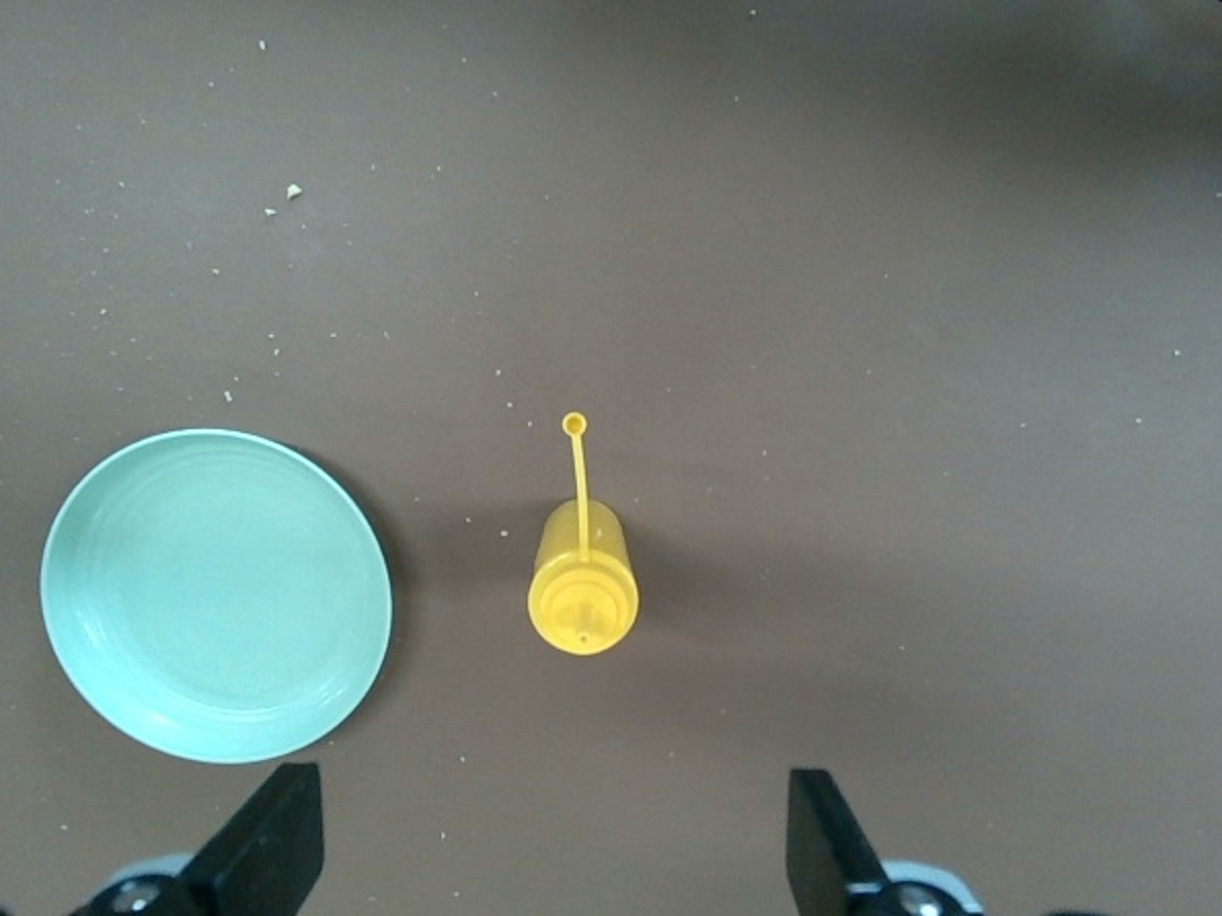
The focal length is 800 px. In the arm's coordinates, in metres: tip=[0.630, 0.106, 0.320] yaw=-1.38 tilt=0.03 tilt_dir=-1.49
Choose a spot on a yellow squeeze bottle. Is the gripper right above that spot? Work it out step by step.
Yellow squeeze bottle: at (584, 590)
Where the gripper would land: (573, 589)
Gap right in the picture ≈ 0.005 m
Gap up in the picture ≈ -0.001 m
Picture right, in the arm's axes = (cos(yaw), sin(yaw)) = (cos(-1.38), sin(-1.38)) = (0.190, -0.982)
Picture up, in the arm's axes = (-sin(yaw), cos(yaw)) = (0.982, 0.190)
Move = gap right * picture right + gap up * picture up = 0.005 * (0.190, -0.982) + (-0.001) * (0.982, 0.190) = (0.000, -0.005) m
New position = tip + move = (0.630, 0.106) + (0.000, -0.005) = (0.630, 0.101) m
Length of the move = sqrt(0.000^2 + (-0.005)^2) = 0.005 m
Lined up (within 0.02 m)? 0.005 < 0.02, so yes
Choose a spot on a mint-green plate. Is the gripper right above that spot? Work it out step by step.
Mint-green plate: at (214, 584)
Where the gripper would land: (573, 589)
Gap right in the picture ≈ -0.216 m
Gap up in the picture ≈ -0.028 m
Picture right, in the arm's axes = (cos(yaw), sin(yaw)) = (cos(-1.38), sin(-1.38)) = (0.190, -0.982)
Picture up, in the arm's axes = (-sin(yaw), cos(yaw)) = (0.982, 0.190)
Move = gap right * picture right + gap up * picture up = -0.216 * (0.190, -0.982) + (-0.028) * (0.982, 0.190) = (-0.069, 0.207) m
New position = tip + move = (0.630, 0.106) + (-0.069, 0.207) = (0.561, 0.313) m
Length of the move = sqrt((-0.069)^2 + 0.207^2) = 0.218 m
Lined up (within 0.02 m)? 0.218 >= 0.02, so no
